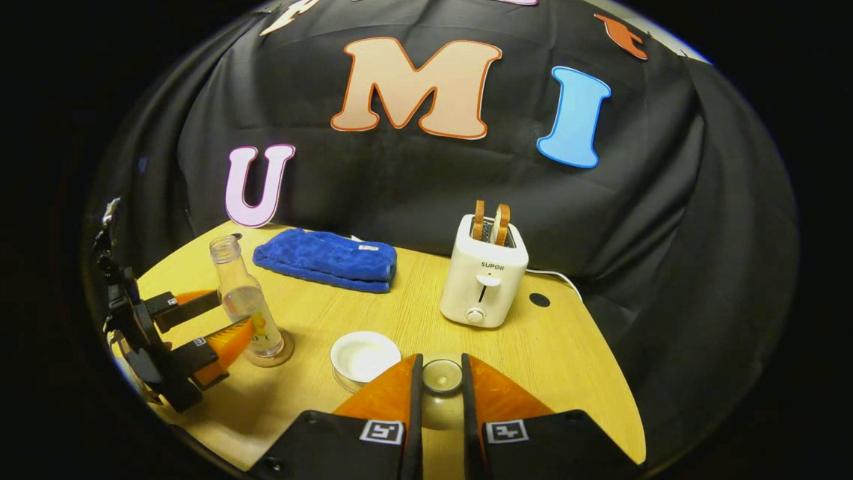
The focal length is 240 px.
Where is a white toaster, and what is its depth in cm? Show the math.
Location: (488, 265)
Endpoints: (449, 264), (519, 281)
Size in pixels = sqrt((519 - 449)**2 + (281 - 264)**2) = 72 px
True size ~ 11.9 cm
Depth = focal length * true size / size in pixels = 240 * 11.9 / 72 = 39.7 cm
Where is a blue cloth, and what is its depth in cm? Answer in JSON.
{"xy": [315, 256], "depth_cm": 49.8}
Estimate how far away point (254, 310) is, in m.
0.224
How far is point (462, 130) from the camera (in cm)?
49.5
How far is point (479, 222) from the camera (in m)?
0.436
